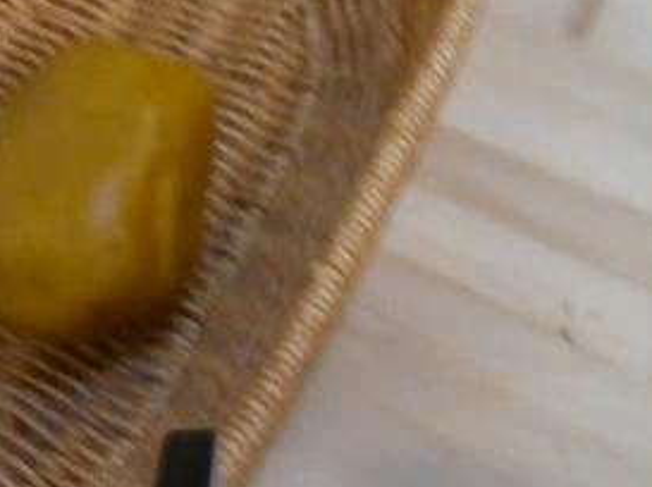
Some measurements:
Input: Let me check the distance from the yellow vegetable at [89, 194] to the basket at [421, 101]. Answer in inches. Roughly is fine. Leave out the unit.
Output: 3
Input: Checking: how far is the basket at [421, 101] from my camera right now? Answer in inches. Roughly is fine. Leave out the unit.
Output: 14
Input: Judging from the image, how far is the spot at pixel [192, 127] from the spot at pixel [471, 373]? Answer in inches. Roughly is fine. Leave out the unit.
Output: 4
Input: Find the depth of the spot at pixel [445, 139]. Answer in inches. Roughly is fine. Leave out the unit.
Output: 17
Input: Distance of the yellow vegetable at [89, 194] from the lens? Answer in inches. Roughly is fine. Leave out the unit.
Output: 14
